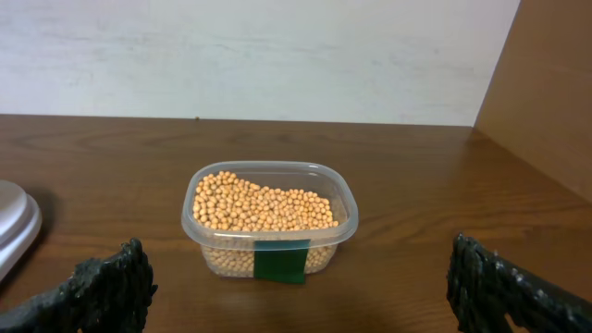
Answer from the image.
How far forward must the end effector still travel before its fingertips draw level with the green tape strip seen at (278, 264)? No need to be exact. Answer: 13 cm
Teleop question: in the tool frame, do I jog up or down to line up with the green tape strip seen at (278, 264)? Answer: Down
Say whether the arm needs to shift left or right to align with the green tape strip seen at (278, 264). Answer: Left
